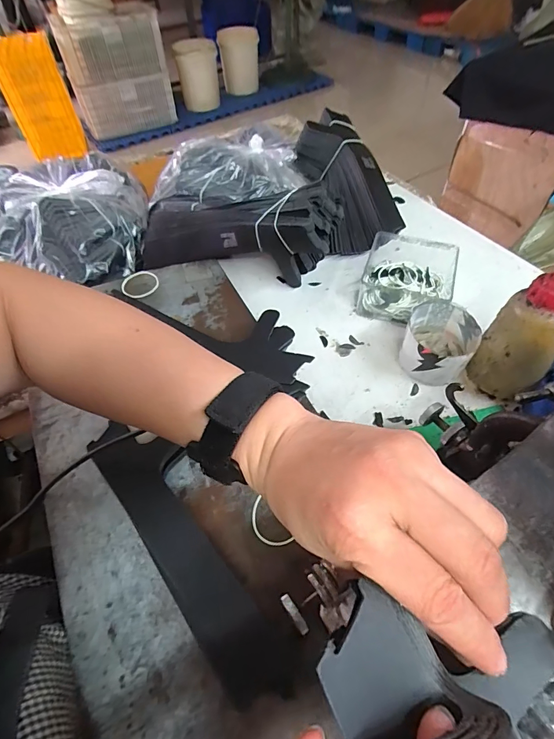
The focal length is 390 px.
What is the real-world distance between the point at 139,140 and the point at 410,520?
2907 millimetres

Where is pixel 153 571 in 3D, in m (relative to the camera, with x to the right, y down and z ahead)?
(-0.096, 0.157, 0.308)

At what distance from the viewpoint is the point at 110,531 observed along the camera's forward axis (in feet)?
1.07

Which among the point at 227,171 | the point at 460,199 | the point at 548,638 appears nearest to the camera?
the point at 548,638

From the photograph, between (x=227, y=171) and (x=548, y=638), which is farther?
(x=227, y=171)

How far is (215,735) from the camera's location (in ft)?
0.83

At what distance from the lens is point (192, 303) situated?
0.47 meters

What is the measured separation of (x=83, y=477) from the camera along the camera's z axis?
1.153ft

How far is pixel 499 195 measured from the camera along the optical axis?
4.551 ft

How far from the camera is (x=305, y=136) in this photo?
53.2 centimetres

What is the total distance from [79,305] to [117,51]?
262.5 cm

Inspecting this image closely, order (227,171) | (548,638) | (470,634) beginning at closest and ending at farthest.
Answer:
1. (470,634)
2. (548,638)
3. (227,171)

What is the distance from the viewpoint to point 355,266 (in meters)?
0.51

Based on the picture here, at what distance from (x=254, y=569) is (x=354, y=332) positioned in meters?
0.26

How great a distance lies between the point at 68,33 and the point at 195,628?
2.84 meters

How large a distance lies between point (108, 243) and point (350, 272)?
32.7 centimetres

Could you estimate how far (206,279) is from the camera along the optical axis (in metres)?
0.49

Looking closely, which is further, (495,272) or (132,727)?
(495,272)

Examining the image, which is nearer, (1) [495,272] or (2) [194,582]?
(2) [194,582]

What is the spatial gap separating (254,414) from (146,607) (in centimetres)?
19.8

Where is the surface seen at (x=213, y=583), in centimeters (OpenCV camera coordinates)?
(-4.7, 15.8, 29.4)

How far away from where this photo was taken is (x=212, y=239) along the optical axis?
476mm

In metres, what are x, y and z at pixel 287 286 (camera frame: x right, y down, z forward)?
(0.013, -0.107, 0.491)
